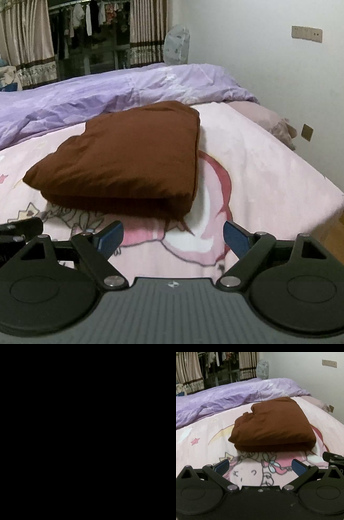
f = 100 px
Relative to the camera, the folded brown garment @ <271, 425> sits at a depth of 266 millimetres.
Of the two, the pink bed sheet @ <200, 450> and the point at <209, 461>, the one nearest the camera is the point at <209, 461>.
Along the camera's viewing axis, the point at <304, 401> is 679 millimetres out.
Out of the point at <305, 398> and the point at <248, 448>, closest to the camera is the point at <248, 448>.
